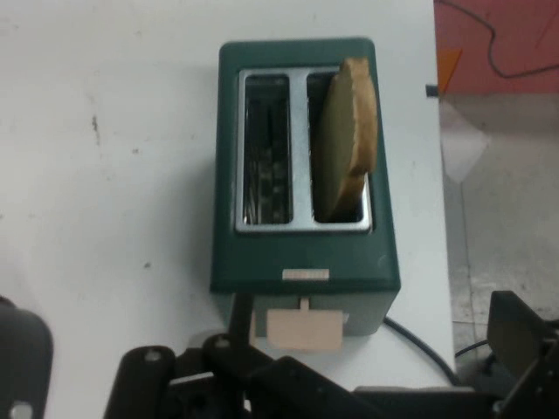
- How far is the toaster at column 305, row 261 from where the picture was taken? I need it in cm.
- About 35 cm.
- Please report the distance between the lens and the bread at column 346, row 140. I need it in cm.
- About 36 cm.
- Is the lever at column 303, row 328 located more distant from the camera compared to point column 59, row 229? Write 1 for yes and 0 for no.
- 0
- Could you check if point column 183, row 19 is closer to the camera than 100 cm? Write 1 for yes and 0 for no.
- 1
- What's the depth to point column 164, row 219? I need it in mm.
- About 547 mm.
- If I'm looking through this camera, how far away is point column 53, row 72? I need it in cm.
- About 63 cm.
